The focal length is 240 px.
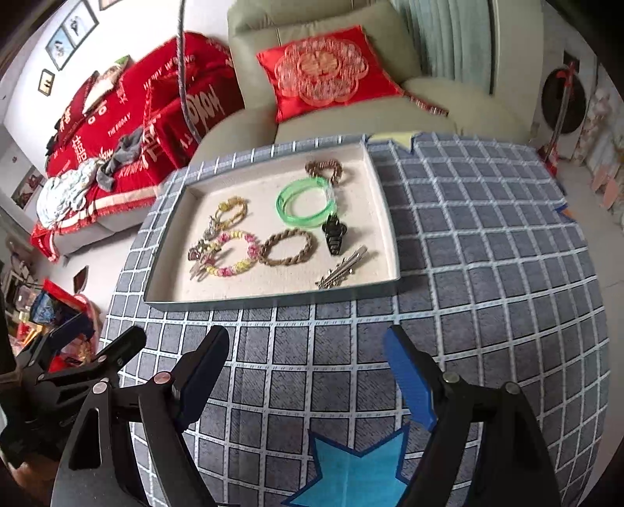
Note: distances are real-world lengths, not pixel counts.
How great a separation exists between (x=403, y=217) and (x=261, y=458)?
11.44 inches

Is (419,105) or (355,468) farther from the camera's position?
(419,105)

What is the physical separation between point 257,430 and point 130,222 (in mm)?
1413

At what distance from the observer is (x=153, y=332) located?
265mm

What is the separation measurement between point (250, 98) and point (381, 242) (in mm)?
940

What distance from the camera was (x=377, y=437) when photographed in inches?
6.18

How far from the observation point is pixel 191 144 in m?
0.708

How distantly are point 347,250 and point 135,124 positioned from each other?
168.4 centimetres

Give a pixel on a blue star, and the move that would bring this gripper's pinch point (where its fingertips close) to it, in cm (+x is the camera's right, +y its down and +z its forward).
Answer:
[351,468], offset (3.7, 13.3, 1.8)

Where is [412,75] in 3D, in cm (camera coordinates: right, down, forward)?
(42.2, -76.2, 65.2)

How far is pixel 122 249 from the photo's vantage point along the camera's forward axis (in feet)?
4.319

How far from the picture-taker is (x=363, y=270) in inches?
9.14

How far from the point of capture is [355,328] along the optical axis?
20.9 cm

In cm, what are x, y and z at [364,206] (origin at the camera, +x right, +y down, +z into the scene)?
(6.8, -7.2, 27.0)

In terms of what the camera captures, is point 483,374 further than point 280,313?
No

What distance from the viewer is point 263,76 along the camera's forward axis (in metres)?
0.711

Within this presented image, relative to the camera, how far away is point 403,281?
0.217 metres

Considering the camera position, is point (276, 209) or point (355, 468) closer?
point (355, 468)
